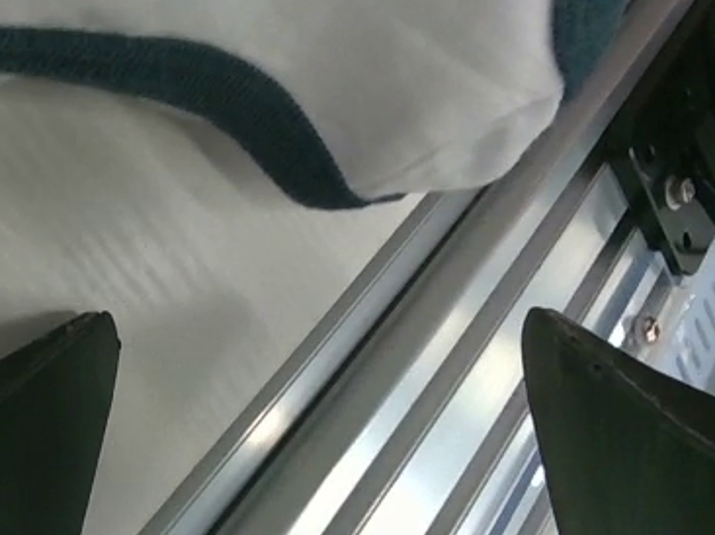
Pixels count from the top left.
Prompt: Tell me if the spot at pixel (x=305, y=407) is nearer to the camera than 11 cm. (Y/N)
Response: N.

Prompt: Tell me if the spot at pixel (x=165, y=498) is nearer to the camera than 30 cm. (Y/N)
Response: Y.

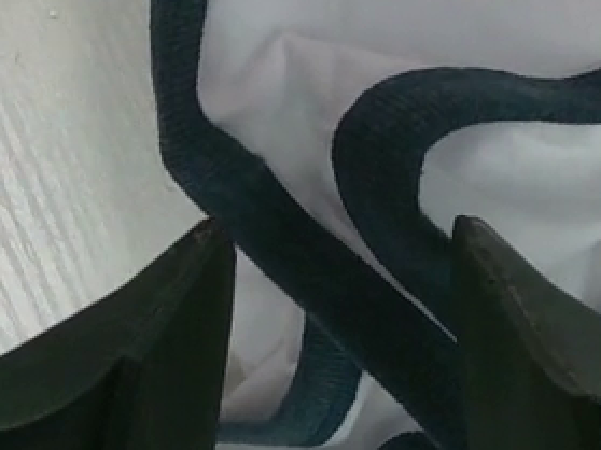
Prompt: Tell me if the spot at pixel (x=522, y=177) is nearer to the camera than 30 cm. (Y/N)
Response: Y.

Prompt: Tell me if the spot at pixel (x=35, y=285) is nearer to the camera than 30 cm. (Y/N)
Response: Y.

